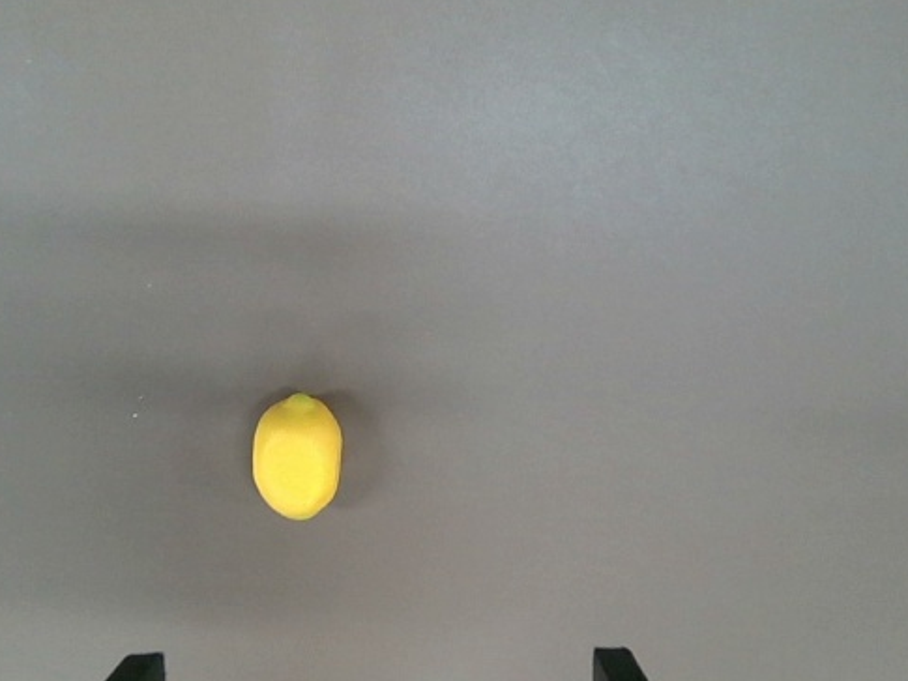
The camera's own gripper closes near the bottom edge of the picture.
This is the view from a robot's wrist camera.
<question>How far left/right must the TCP travel to sit in line with the lemon? Answer in a sentence.</question>
<answer>Compared with the fingertips, the lemon sits off to the side by 7.4 cm left.</answer>
<question>How far ahead of your fingertips is the lemon, counting only the way the gripper faces? Answer in a sentence.</question>
<answer>The along-axis distance from the fingertips to the lemon works out to 32.3 cm.</answer>
